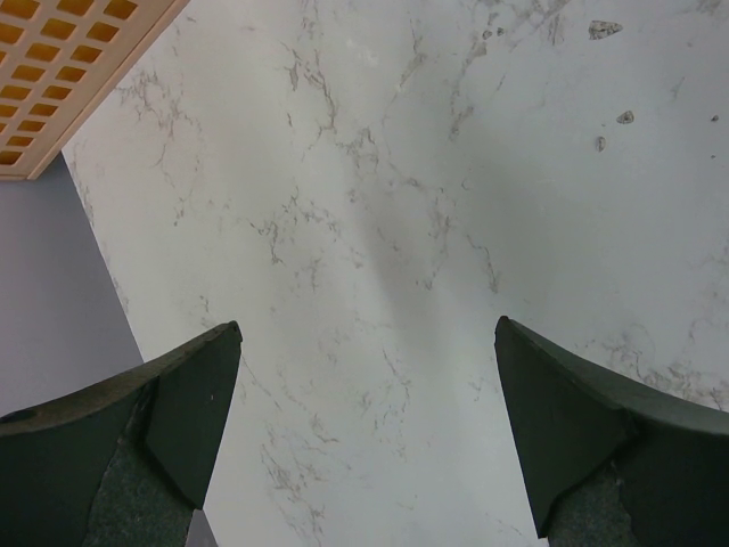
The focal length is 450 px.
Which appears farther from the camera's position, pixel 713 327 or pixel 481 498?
pixel 481 498

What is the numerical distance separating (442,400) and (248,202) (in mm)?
155

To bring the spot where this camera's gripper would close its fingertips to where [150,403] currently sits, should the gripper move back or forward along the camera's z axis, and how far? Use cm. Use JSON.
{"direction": "back", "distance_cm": 6.0}

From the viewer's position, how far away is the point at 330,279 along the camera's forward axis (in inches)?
9.54

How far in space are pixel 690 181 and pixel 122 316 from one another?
1.337 ft

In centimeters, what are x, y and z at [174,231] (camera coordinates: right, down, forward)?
(-13.0, -2.9, 29.6)

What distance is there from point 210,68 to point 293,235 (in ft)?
0.359

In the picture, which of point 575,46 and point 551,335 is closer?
point 575,46

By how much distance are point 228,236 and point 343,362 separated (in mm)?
105

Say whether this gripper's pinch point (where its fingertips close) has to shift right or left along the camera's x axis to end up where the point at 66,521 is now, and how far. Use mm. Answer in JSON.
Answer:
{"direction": "left", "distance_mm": 44}

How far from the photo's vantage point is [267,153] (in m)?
0.247

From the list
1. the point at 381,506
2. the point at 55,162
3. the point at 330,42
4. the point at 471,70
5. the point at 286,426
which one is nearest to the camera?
the point at 471,70

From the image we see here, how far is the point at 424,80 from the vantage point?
19.9 cm

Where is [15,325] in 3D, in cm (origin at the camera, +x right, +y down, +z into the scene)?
(-26.3, 3.7, 32.6)

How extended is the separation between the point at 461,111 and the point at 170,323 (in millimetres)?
242

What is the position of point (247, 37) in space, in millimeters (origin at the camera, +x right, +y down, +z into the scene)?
(-67, -129, 240)

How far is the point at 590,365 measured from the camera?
10.1 cm

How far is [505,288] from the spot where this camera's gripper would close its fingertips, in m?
0.080

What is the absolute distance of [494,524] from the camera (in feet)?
0.729

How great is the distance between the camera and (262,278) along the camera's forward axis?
0.266 m

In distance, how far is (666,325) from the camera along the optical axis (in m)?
0.171

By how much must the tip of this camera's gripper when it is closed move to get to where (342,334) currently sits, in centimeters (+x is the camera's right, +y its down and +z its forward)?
(-1.4, 1.4, 9.6)

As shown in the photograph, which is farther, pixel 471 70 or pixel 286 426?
pixel 286 426

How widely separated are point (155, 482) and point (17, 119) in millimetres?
313

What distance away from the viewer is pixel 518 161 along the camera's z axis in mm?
186

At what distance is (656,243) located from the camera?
0.550 ft

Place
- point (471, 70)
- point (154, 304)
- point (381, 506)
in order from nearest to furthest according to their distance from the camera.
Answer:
point (471, 70) → point (381, 506) → point (154, 304)
